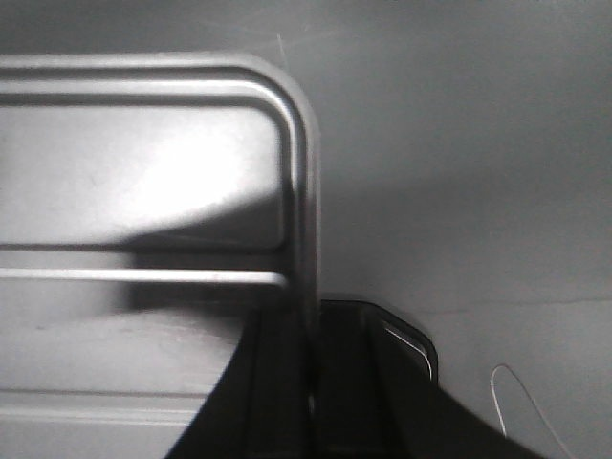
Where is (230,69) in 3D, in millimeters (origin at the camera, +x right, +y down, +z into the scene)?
(-16, -32, 105)

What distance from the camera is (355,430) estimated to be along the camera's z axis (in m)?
0.075

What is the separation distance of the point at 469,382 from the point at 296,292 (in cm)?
103.2

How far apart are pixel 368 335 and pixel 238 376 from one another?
0.094 feet

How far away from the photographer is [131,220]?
13.5cm

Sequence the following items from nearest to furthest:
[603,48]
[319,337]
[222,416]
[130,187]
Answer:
[222,416]
[319,337]
[130,187]
[603,48]

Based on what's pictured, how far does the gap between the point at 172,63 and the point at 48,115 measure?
0.122 feet

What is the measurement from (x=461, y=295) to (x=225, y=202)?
96.6cm

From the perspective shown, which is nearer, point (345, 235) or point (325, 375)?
point (325, 375)

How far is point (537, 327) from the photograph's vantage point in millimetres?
1006

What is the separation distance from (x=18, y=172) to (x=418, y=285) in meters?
0.948

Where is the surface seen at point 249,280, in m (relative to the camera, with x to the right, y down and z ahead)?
(-0.015, 0.018, 0.127)

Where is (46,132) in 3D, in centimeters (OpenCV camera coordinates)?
(-6.5, -2.1, 12.1)

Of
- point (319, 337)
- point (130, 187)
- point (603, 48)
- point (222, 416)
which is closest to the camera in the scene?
point (222, 416)

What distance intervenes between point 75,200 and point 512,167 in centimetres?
95.0

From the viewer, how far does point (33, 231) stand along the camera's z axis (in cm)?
13.5

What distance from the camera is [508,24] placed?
90.3cm

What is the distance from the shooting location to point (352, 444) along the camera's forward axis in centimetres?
7.3

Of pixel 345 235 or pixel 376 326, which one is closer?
pixel 376 326

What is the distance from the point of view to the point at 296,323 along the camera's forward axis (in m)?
0.102

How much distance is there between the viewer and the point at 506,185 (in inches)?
37.52

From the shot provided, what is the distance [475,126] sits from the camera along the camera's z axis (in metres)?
0.935

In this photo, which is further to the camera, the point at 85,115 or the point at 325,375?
the point at 85,115
